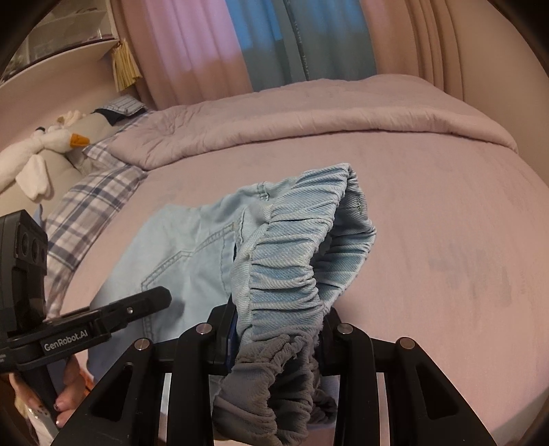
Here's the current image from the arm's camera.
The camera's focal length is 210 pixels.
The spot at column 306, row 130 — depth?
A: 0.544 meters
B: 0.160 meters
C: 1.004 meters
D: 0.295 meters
A
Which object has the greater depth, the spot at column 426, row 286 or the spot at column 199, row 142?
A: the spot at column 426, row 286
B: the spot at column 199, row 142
B
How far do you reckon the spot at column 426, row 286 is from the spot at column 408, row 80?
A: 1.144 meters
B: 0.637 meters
A
